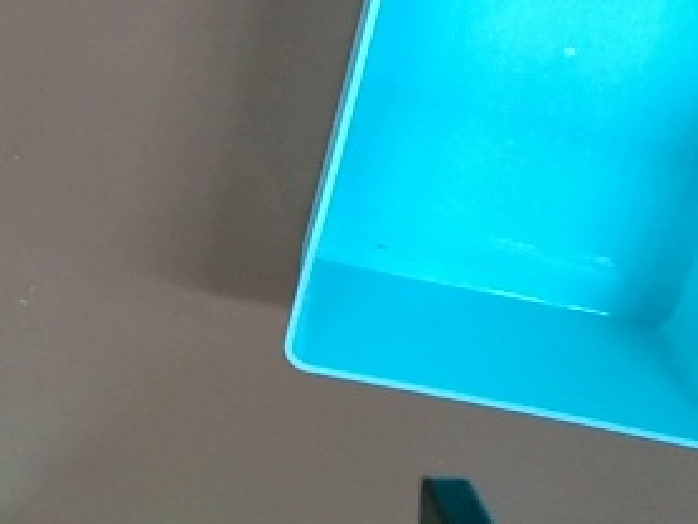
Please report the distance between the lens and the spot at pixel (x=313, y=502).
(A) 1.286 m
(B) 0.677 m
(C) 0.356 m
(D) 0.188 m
B
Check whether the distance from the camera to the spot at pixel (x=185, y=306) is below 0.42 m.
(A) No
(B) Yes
A
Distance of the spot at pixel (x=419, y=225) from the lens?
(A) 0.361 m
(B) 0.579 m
B
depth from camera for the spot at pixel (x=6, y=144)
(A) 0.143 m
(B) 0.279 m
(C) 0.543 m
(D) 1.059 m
C
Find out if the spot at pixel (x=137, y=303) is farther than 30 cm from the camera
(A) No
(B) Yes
B
